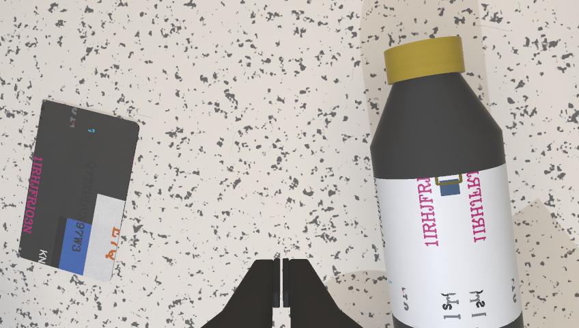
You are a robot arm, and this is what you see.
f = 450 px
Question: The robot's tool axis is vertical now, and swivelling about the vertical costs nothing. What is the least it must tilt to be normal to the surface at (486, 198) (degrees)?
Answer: 29

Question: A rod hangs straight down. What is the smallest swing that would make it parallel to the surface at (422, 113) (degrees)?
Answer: 58

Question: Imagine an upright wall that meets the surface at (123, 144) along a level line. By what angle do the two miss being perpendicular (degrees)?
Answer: 0

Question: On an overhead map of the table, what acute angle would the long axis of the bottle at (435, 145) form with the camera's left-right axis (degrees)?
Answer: 82

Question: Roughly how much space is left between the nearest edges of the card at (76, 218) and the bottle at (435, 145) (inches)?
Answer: 4.6

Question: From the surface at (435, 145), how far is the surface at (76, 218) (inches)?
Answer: 7.2

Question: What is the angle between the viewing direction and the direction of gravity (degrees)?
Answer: 10

